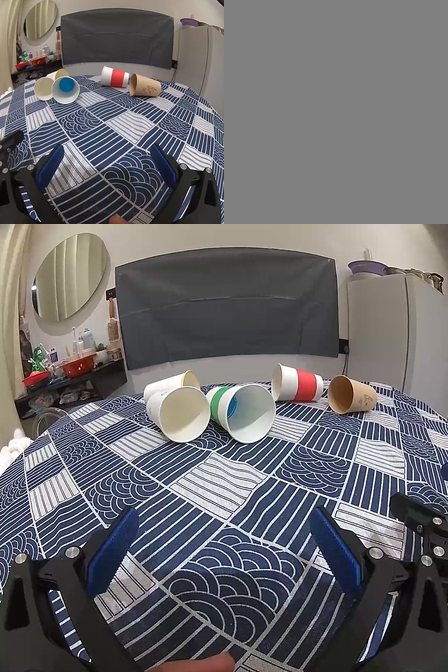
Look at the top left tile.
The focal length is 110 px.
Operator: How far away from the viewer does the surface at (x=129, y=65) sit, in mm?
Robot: approx. 962 mm
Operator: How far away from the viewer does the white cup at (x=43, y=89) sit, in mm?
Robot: approx. 278 mm
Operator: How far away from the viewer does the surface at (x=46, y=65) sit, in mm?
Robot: approx. 774 mm
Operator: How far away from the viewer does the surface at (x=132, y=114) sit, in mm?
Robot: approx. 235 mm
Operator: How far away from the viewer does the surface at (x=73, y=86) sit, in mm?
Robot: approx. 297 mm
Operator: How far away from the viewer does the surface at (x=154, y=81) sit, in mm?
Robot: approx. 293 mm
